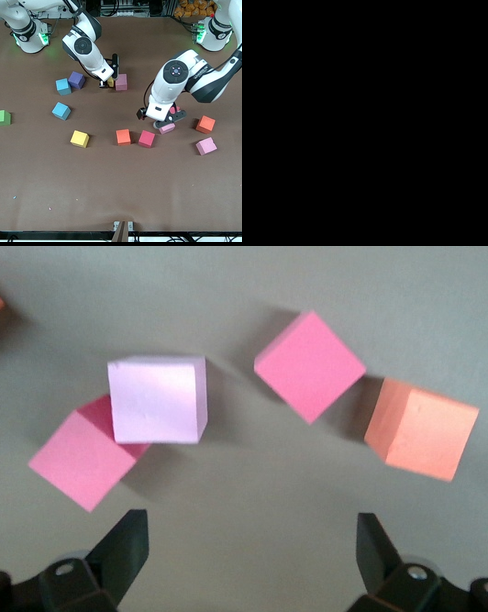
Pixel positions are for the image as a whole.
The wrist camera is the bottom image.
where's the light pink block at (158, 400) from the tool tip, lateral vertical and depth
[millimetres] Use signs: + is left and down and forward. (76, -51, 102)
